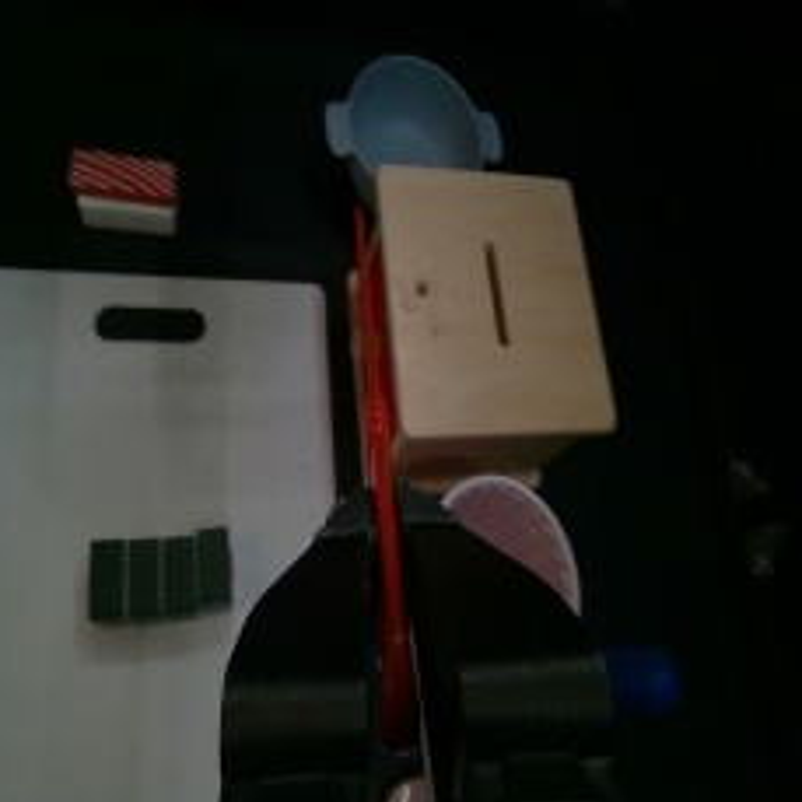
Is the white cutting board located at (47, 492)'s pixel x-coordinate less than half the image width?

Yes.

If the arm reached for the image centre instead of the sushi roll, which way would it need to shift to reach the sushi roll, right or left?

Left.

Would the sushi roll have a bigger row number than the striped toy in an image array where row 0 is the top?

Yes.

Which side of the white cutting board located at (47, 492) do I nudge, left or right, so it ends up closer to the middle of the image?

Left.

